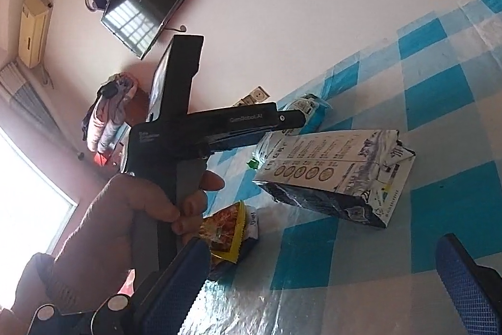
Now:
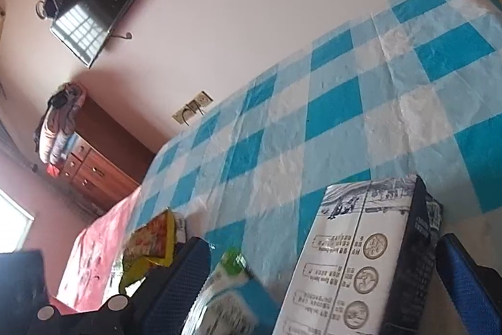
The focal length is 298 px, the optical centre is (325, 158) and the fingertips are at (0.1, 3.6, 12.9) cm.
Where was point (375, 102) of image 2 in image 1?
[486, 91]
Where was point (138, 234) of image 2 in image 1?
[202, 224]
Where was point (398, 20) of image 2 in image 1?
[491, 11]
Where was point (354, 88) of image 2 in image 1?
[458, 76]
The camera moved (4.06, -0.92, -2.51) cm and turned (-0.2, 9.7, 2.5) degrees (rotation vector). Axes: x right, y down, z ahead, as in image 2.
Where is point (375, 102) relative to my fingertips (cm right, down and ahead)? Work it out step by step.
Same point in image 1: (486, 91)
Lens distortion: too large to triangulate
Depth ≈ 22.7 cm
Right of the camera = (x - centre x) × depth / focal length = (375 - 325) × 22.7 / 298 = 3.8 cm
Down from the camera = (y - centre y) × depth / focal length = (102 - 158) × 22.7 / 298 = -4.3 cm
From the fingertips = (right, down, depth) - fingertips = (3.8, -4.3, 22.7) - (0.1, 3.6, 12.9) = (3.7, -7.9, 9.8) cm
Between the fingers? no
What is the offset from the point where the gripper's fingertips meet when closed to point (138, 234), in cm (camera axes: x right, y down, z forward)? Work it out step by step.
Same point in image 1: (202, 224)
Lens distortion: too large to triangulate
Depth ≈ 26.9 cm
Right of the camera ≈ -20.4 cm
Down from the camera ≈ 8.2 cm
From the fingertips = (right, down, depth) - fingertips = (-20.4, 8.2, 26.9) - (0.1, 3.6, 12.9) = (-20.5, 4.6, 14.0) cm
Between the fingers? no
